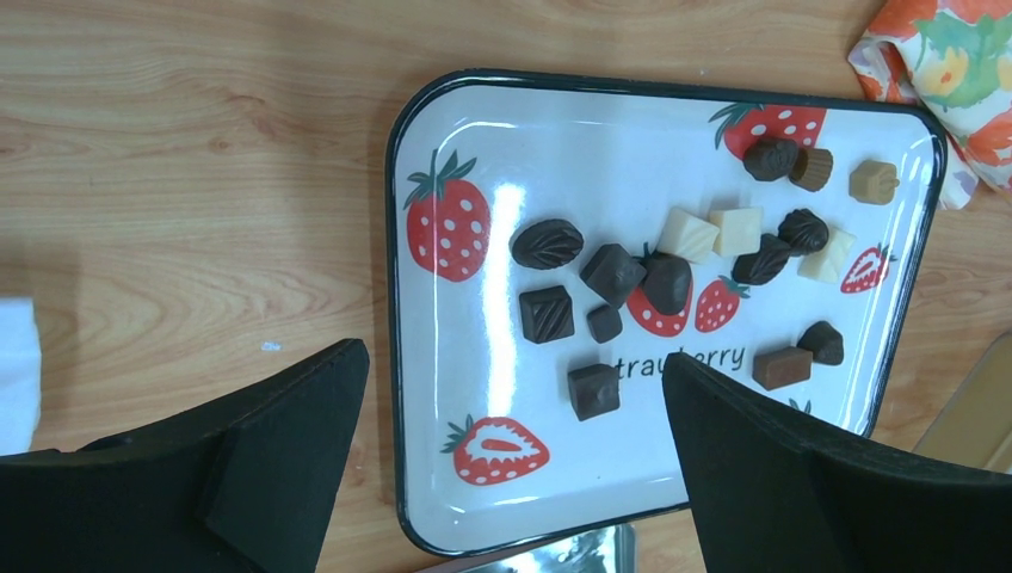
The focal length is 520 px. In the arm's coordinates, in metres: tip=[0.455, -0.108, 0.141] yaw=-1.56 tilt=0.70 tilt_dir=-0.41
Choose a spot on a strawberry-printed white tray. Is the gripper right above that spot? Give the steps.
Strawberry-printed white tray: pixel (525, 148)
Where the gripper would land: (439, 272)
Offset right in the picture ≈ 0.044 m
Offset up in the picture ≈ 0.061 m
Picture right, in the arm's axes = (cos(yaw), sin(yaw)) = (cos(-1.56), sin(-1.56)) = (0.011, -1.000)
Picture up, in the arm's axes = (-sin(yaw), cos(yaw)) = (1.000, 0.011)
Move = offset right × picture right + offset up × picture up = 0.044 × (0.011, -1.000) + 0.061 × (1.000, 0.011) = (0.061, -0.043) m
New position = tip + move = (0.455, -0.108) + (0.061, -0.043) = (0.516, -0.151) m
Length of the move = √(0.061² + (-0.043)²) = 0.075 m
Lined up (within 0.02 m)? 0.075 ≥ 0.02, so no
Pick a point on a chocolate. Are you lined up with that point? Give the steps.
Chocolate: pixel (549, 241)
Where the gripper would land: (439, 272)
Offset right in the picture ≈ 0.054 m
Offset up in the picture ≈ 0.014 m
Picture right, in the arm's axes = (cos(yaw), sin(yaw)) = (cos(-1.56), sin(-1.56)) = (0.011, -1.000)
Picture up, in the arm's axes = (-sin(yaw), cos(yaw)) = (1.000, 0.011)
Move = offset right × picture right + offset up × picture up = 0.054 × (0.011, -1.000) + 0.014 × (1.000, 0.011) = (0.015, -0.054) m
New position = tip + move = (0.455, -0.108) + (0.015, -0.054) = (0.470, -0.162) m
Length of the move = √(0.015² + (-0.054)²) = 0.056 m
Lined up (within 0.02 m)? 0.056 ≥ 0.02, so no
